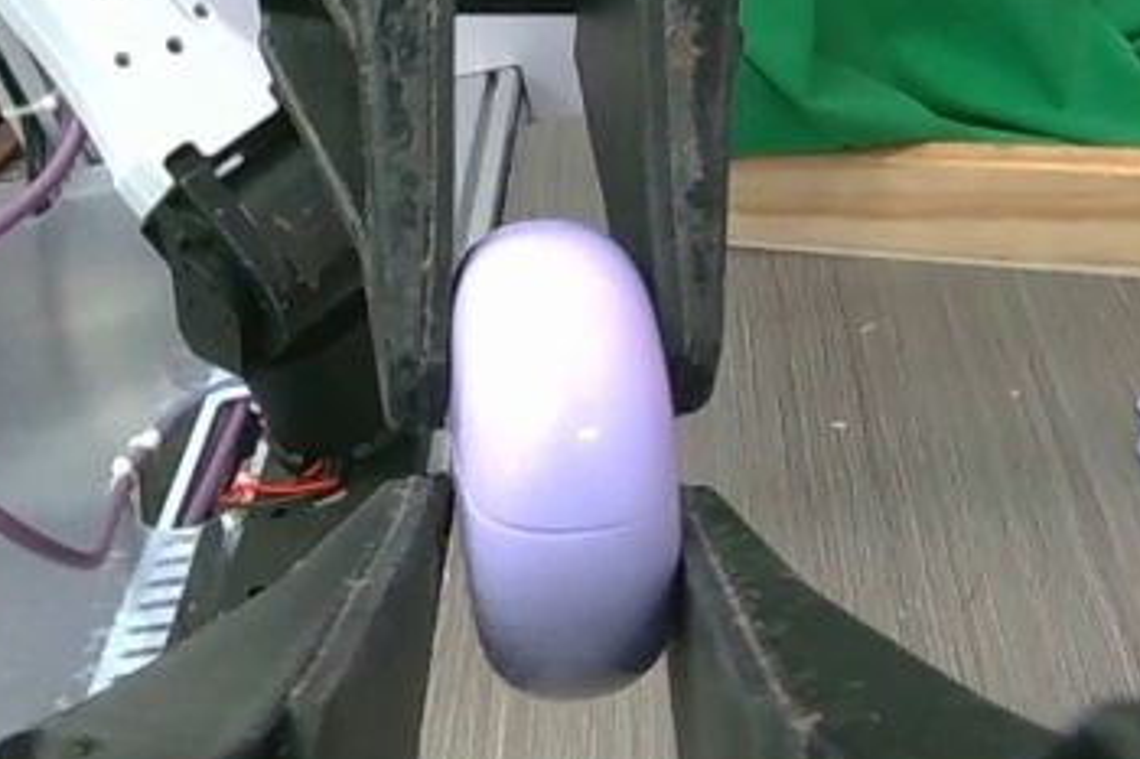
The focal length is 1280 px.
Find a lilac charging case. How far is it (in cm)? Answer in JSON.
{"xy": [565, 418], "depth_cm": 11.4}
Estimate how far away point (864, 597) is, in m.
0.423
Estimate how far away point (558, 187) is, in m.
0.665
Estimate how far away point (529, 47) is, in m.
0.769
